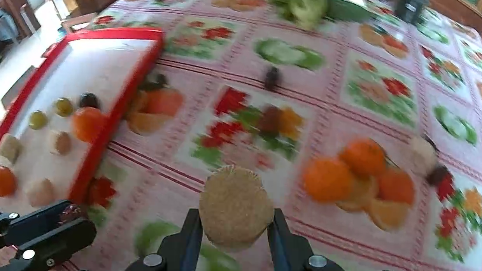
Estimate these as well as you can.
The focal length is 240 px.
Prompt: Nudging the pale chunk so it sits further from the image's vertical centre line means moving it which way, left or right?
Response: right

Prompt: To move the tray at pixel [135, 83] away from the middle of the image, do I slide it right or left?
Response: left

